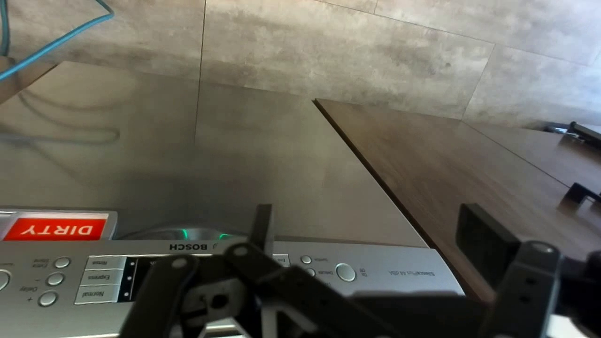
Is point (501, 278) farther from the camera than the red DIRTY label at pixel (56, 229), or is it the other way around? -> The red DIRTY label at pixel (56, 229).
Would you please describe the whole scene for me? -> The camera looks down over the control panel of a silver appliance, which has several round buttons and a red sign. Its front is a smooth, reflective grey surface, with brown wood-look panels to the right and a greyish floor beyond. Dark gripper parts reach in from the bottom and right, and a blue cable lies at the upper left.
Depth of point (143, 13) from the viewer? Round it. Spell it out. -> Eighty-four centimetres.
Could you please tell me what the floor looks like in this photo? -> The floor is covered in greyish-beige tiles or planks with thin dark seams.
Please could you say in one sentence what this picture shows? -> The picture shows a dark gripper above the control panel of a silver appliance, seen from above beside brown panels and a greyish floor.
